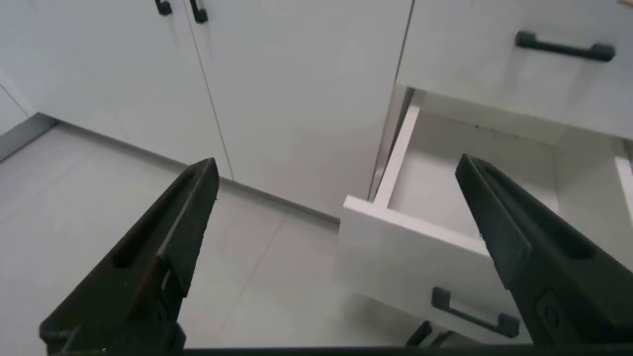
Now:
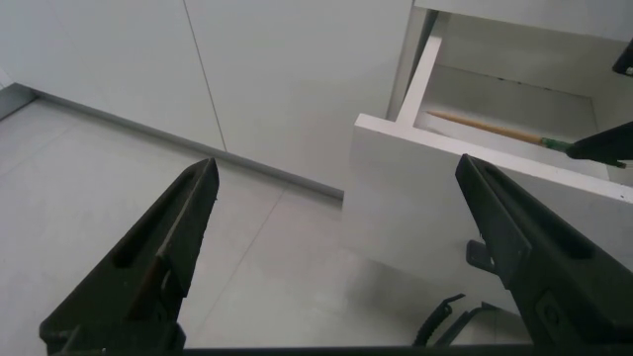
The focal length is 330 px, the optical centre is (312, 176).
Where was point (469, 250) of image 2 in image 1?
[433, 296]
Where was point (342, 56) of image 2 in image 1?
[337, 115]
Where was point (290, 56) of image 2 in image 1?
[292, 111]
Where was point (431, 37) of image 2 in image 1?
[411, 105]
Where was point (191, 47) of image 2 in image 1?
[205, 98]
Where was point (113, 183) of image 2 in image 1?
[130, 207]
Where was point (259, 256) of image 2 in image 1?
[264, 276]
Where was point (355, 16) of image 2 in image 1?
[348, 86]
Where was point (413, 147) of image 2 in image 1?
[387, 226]
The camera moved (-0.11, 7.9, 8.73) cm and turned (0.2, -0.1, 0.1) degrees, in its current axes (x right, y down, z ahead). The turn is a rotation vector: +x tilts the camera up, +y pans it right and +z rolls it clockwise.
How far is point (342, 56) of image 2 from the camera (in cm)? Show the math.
In image 1: (337, 115)
Lens distortion: small
Without the rotation = (337, 115) rotated by (-0.2, 0.1, -0.1) degrees = (337, 116)
Parallax in y = 116 − 56 = 60 px
Pixels from centre = 116 − 176 = -60 px
Depth = (focal length × move down − pixels from centre × move ahead) / parallax = (330 × 7.9 − (-60) × 8.73) / 60 = (2607 − (-523.8)) / 60 = 3130.8 / 60 = 52.2 cm
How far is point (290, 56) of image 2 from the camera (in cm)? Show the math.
In image 1: (292, 111)
Lens distortion: small
Without the rotation = (292, 111) rotated by (-0.2, 0.1, -0.1) degrees = (292, 112)
Parallax in y = 112 − 56 = 56 px
Pixels from centre = 112 − 176 = -64 px
Depth = (focal length × move down − pixels from centre × move ahead) / parallax = (330 × 7.9 − (-64) × 8.73) / 56 = (2607 − (-558.72)) / 56 = 3165.72 / 56 = 56.5 cm
